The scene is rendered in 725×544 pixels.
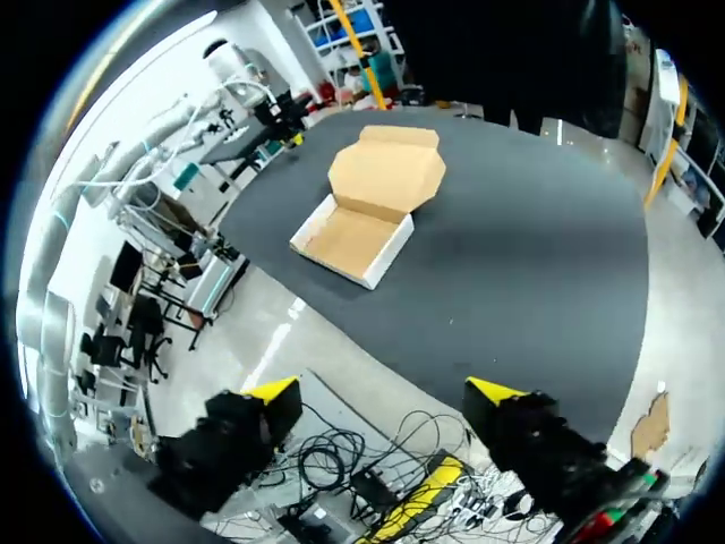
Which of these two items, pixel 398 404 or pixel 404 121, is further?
pixel 398 404

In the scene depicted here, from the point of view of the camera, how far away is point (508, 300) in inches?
12.82

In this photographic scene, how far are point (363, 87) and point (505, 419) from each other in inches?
131.92

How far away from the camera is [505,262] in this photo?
0.350 m

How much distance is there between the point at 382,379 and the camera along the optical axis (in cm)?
105.8

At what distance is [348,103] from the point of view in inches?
92.16

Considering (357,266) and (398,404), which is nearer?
(357,266)

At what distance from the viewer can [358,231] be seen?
46.0 centimetres

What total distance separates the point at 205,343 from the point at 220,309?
323 millimetres

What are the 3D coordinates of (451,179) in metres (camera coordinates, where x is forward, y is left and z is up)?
(0.458, -0.157, 0.240)

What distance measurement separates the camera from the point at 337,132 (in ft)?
2.350

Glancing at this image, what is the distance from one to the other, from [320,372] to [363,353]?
26.0 centimetres

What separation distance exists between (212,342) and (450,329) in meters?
1.892

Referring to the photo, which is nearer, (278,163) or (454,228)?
(454,228)

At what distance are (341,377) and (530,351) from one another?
39.03 inches

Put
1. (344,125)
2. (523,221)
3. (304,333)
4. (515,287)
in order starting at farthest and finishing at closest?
(304,333) → (344,125) → (523,221) → (515,287)

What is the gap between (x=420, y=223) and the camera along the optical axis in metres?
0.430

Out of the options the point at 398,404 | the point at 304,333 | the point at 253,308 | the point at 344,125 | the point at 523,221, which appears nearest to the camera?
the point at 523,221

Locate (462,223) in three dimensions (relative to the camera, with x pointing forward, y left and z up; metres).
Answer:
(0.404, -0.153, 0.122)

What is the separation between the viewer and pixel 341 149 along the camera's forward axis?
639 millimetres

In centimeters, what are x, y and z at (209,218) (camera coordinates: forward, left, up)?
(234.8, 215.9, 91.7)

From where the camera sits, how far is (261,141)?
1.109 m

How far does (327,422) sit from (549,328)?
38.91 inches
